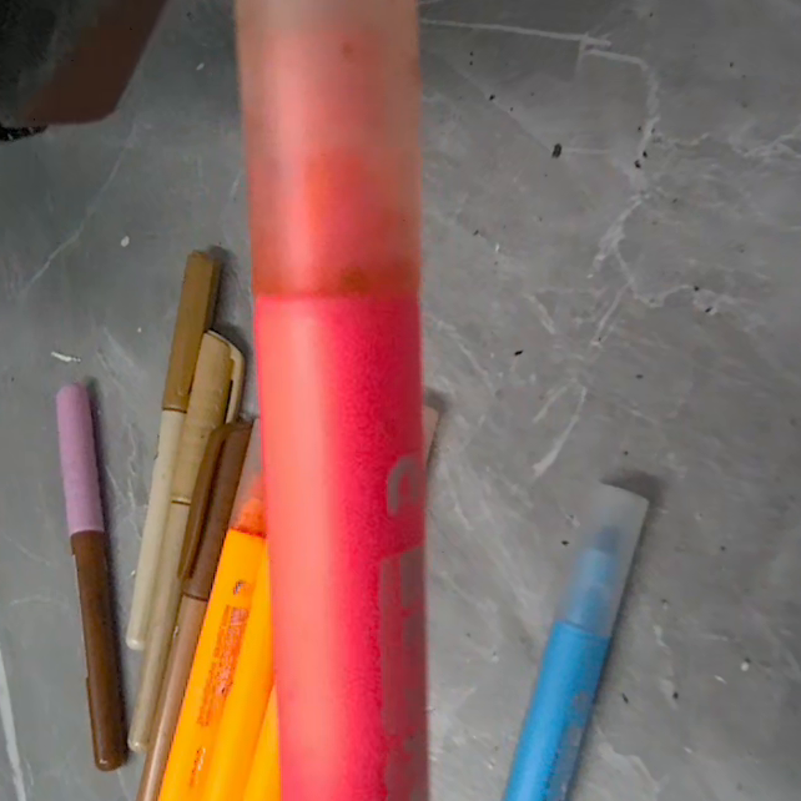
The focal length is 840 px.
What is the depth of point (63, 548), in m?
0.330
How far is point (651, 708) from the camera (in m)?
0.214
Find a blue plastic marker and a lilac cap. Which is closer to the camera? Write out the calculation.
Blue plastic marker: pixel (613, 519), depth ≈ 21.9 cm
Lilac cap: pixel (80, 468), depth ≈ 31.9 cm
Compare the depths: 21.9 < 31.9
Closer to the camera: blue plastic marker
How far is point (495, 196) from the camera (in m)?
0.264
